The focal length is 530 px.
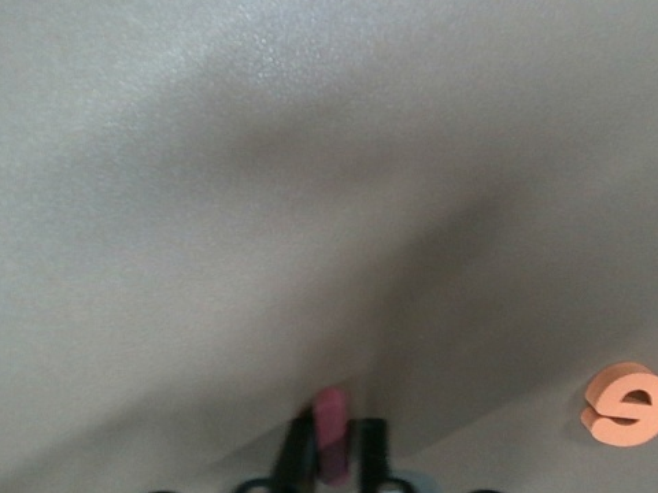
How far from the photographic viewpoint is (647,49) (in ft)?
0.437

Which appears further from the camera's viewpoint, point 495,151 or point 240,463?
point 240,463

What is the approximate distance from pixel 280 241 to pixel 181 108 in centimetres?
4.1

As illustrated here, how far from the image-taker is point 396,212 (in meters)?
0.142

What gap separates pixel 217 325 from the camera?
14.8cm

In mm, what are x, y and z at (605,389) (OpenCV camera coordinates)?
(82, 43, 151)

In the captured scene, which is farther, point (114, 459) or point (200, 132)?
point (114, 459)

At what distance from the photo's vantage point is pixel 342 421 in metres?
0.152

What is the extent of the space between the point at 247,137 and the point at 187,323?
5.3 cm

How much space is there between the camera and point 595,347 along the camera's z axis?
15.4 centimetres

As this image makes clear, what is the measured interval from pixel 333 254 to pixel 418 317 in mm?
31

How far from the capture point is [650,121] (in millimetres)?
138

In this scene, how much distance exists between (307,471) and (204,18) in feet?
0.390

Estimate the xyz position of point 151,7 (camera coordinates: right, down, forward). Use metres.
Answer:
(-0.042, -0.056, 0.129)

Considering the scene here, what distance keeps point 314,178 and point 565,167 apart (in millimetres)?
68

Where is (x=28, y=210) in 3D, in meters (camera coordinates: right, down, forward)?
(-0.075, -0.009, 0.139)

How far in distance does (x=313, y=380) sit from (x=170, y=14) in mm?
102

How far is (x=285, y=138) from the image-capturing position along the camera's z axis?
13.7cm

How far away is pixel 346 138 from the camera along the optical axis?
0.449 ft

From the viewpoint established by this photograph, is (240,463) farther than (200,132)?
Yes

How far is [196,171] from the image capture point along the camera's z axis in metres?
0.138
